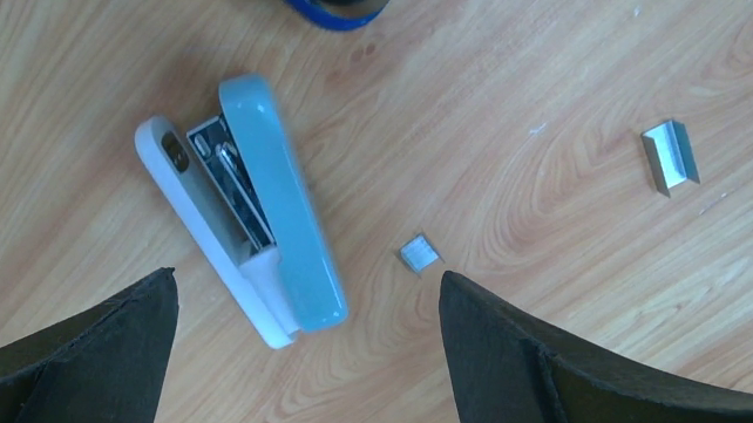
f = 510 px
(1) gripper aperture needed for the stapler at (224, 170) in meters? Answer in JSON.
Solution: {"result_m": 0.045}
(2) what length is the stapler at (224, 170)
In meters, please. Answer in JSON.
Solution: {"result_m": 0.091}
